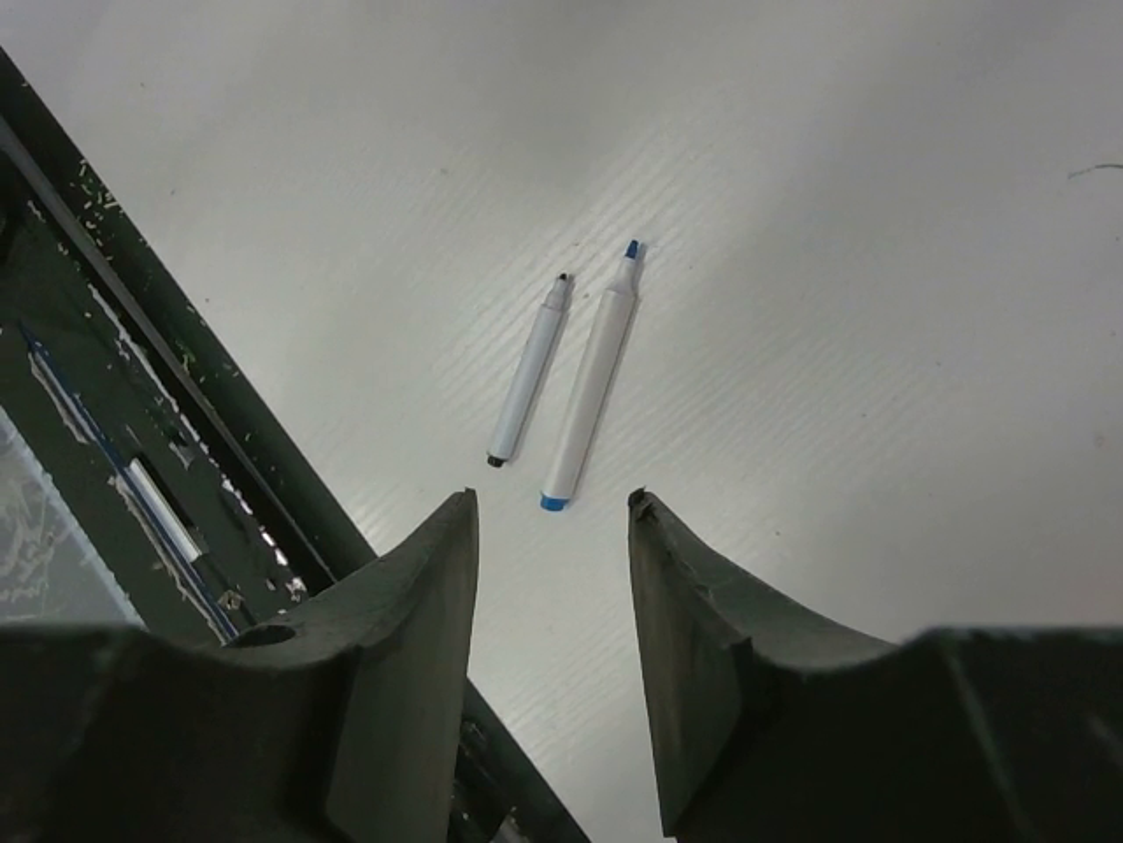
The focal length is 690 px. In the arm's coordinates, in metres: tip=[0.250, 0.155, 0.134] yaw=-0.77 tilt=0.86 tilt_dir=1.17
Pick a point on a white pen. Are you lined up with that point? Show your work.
White pen: at (618, 302)
Going straight down, the gripper lands at: (679, 436)
Error right in the image ≈ -0.023 m
Error up in the image ≈ 0.051 m
Image right, in the arm's axes = (cos(yaw), sin(yaw)) = (cos(-0.77), sin(-0.77)) = (0.718, -0.696)
Image up, in the arm's axes = (-sin(yaw), cos(yaw)) = (0.696, 0.718)
Move = error right * image right + error up * image up = -0.023 * (0.718, -0.696) + 0.051 * (0.696, 0.718) = (0.019, 0.053) m
New position = tip + move = (0.250, 0.155) + (0.019, 0.053) = (0.269, 0.208) m
Length of the move = sqrt(0.019^2 + 0.053^2) = 0.056 m
Lined up (within 0.02 m)? 0.056 >= 0.02, so no
